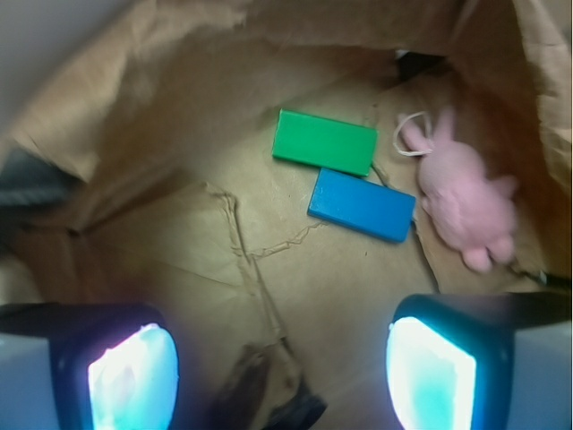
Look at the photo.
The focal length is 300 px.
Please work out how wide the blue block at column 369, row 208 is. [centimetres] Something like 3.0cm.
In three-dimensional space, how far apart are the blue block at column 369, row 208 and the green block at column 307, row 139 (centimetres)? ~5.6cm
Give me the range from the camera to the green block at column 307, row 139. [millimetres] 181mm, roughly.
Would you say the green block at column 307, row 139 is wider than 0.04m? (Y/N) N
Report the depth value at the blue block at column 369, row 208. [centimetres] I'd say 17.8cm.
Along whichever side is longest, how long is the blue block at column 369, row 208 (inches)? Somewhere around 2.4in.
